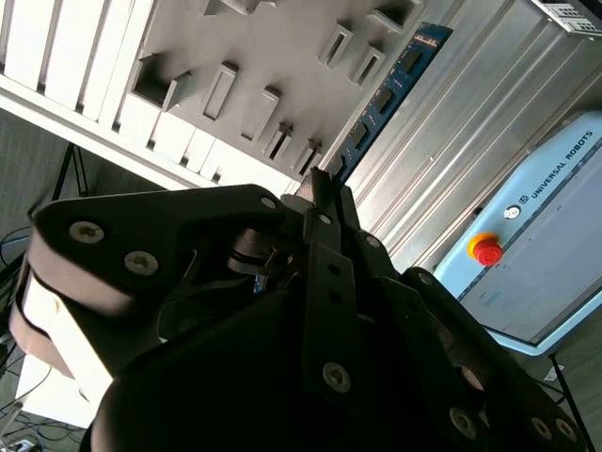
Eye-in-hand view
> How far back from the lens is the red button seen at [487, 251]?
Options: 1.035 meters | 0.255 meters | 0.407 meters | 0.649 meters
0.407 meters
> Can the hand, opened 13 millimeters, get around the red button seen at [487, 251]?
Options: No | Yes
No
